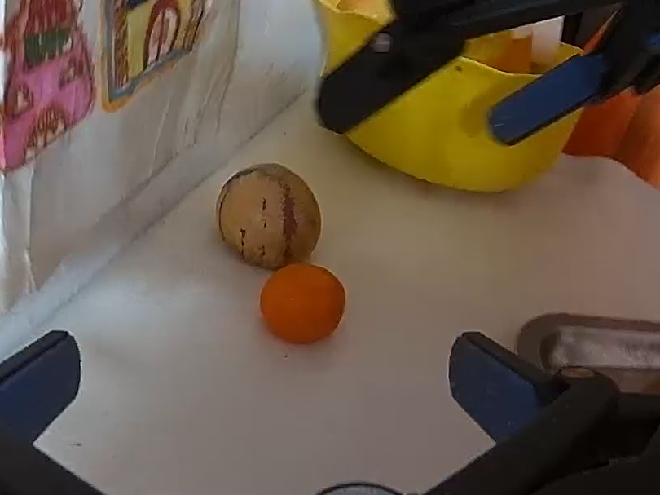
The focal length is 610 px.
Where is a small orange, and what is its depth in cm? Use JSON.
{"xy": [301, 301], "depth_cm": 23.5}
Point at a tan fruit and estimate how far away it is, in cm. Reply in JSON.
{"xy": [269, 216], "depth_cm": 26.8}
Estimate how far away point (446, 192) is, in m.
0.380
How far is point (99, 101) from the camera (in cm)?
20.0
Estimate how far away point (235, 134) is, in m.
0.373
